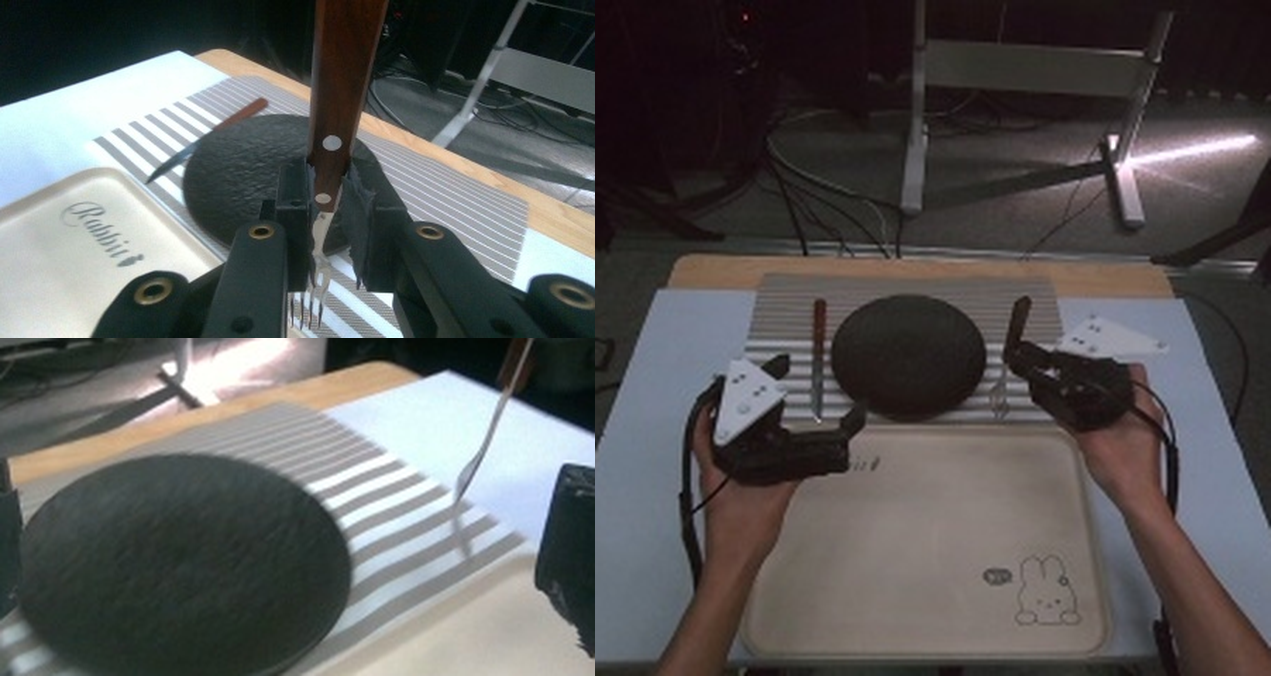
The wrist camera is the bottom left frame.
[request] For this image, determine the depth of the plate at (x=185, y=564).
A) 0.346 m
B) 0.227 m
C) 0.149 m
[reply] A
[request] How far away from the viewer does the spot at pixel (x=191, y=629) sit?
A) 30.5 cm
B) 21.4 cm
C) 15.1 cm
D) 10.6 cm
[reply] A
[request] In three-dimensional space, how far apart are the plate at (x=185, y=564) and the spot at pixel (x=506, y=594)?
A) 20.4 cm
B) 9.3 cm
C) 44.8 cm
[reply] A
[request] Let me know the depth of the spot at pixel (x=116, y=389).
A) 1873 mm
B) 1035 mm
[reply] A
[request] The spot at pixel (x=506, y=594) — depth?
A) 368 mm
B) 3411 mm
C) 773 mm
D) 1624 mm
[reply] A
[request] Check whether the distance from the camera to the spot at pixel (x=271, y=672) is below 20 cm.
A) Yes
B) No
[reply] B
